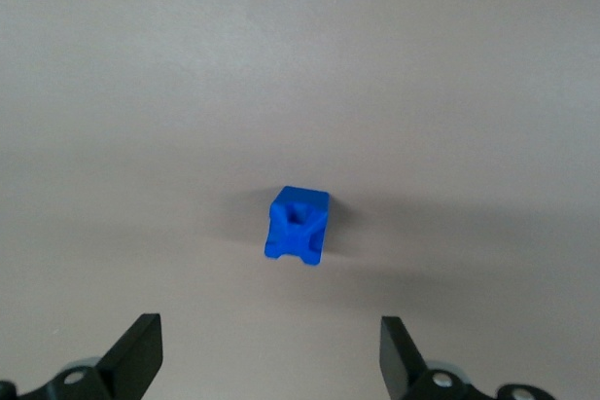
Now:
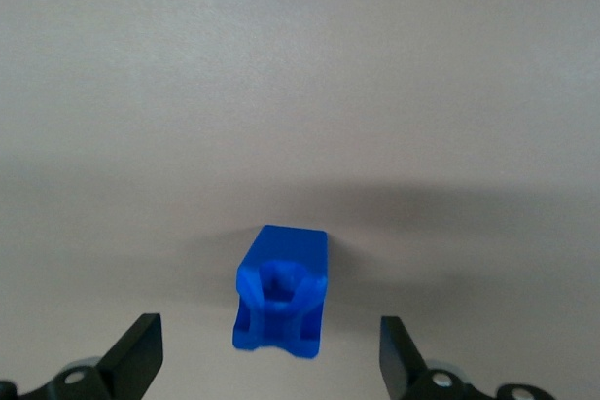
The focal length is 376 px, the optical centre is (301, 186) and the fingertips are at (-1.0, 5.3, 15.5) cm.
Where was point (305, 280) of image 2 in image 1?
[314, 213]
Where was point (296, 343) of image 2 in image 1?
[305, 252]
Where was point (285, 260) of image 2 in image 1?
[300, 202]
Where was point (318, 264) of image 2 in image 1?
[322, 206]
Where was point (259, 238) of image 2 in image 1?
[282, 192]
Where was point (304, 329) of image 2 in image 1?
[311, 243]
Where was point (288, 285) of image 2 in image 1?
[302, 218]
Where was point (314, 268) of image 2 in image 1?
[320, 207]
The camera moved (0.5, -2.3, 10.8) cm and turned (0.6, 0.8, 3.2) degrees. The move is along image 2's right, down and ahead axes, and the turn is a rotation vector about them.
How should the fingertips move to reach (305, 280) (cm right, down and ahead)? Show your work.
In image 1: (314, 213)
Lens distortion: small
Without the rotation = (314, 213) rotated by (-0.6, -0.8, -3.2) degrees = (310, 216)
Parallax in y = 216 - 280 = -64 px
Pixels from centre = 216 - 186 = 30 px
Depth = (focal length × move down - pixels from centre × move ahead) / parallax = (376 × (-2.3) - 30 × 10.8) / (-64) = (-864.8 - 324) / (-64) = -1188.8 / (-64) = 18.6 cm
Right of the camera = (x - centre x) × depth / focal length = (305 - 301) × 18.6 / 376 = 0.2 cm
Down from the camera = (y - centre y) × depth / focal length = (280 - 186) × 18.6 / 376 = 4.7 cm
Offset = (right, down, depth) - fingertips = (0.2, 4.7, 18.6) - (-1.0, 5.3, 15.5) = (1.2, -0.6, 3.1) cm
Between the fingers? no
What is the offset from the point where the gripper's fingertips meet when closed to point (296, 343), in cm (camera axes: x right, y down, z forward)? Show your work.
In image 1: (305, 252)
Lens distortion: small
Without the rotation = (305, 252) rotated by (-0.6, -0.8, -3.2) degrees = (304, 256)
Parallax in y = 256 - 343 = -87 px
Pixels from centre = 256 - 186 = 70 px
Depth = (focal length × move down - pixels from centre × move ahead) / parallax = (376 × (-2.3) - 70 × 10.8) / (-87) = (-864.8 - 756) / (-87) = -1620.8 / (-87) = 18.6 cm
Right of the camera = (x - centre x) × depth / focal length = (296 - 301) × 18.6 / 376 = -0.2 cm
Down from the camera = (y - centre y) × depth / focal length = (343 - 186) × 18.6 / 376 = 7.8 cm
Offset = (right, down, depth) - fingertips = (-0.2, 7.8, 18.6) - (-1.0, 5.3, 15.5) = (0.8, 2.5, 3.1) cm
Between the fingers? no
